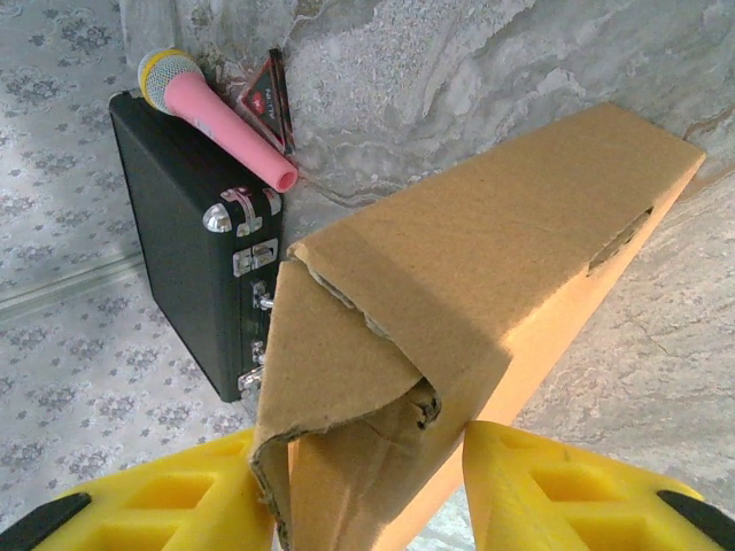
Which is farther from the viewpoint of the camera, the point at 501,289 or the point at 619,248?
the point at 619,248

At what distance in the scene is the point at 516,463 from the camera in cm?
7.2

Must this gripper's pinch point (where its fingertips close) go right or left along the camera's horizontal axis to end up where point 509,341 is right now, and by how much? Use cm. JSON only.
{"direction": "right", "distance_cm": 2.4}

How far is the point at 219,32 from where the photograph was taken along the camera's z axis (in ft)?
1.119

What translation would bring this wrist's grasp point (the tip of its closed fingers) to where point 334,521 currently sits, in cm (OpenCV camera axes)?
(-0.8, 1.6, 0.1)

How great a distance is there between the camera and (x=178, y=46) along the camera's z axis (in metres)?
0.403

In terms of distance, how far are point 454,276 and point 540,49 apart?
131 millimetres

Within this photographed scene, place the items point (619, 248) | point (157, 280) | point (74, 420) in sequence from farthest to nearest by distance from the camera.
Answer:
point (74, 420) > point (157, 280) > point (619, 248)

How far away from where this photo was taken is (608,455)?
21.9cm

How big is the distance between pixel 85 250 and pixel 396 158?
710mm

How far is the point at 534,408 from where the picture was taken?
0.801 feet

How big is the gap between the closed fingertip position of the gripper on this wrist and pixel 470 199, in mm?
59

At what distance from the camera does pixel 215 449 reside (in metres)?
0.079

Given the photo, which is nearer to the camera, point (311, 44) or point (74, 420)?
point (311, 44)

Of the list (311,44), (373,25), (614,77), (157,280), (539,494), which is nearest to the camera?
(539,494)

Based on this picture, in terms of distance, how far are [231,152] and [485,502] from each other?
321mm

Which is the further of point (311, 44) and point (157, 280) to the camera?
point (157, 280)

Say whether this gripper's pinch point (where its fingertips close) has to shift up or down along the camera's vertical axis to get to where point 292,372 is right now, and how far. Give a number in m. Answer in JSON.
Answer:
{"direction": "up", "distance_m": 0.020}

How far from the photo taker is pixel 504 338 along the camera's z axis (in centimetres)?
7.7

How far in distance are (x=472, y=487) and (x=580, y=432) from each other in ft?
0.557

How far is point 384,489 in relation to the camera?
0.272 ft

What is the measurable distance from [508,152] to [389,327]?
7.3cm

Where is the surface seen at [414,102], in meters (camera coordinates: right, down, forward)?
(0.023, -0.088, 0.226)

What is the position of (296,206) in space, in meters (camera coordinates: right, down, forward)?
(-0.057, -0.055, 0.354)

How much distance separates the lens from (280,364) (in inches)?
2.84

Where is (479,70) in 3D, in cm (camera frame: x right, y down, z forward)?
(4.7, -8.8, 19.2)

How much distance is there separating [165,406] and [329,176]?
1.955 ft
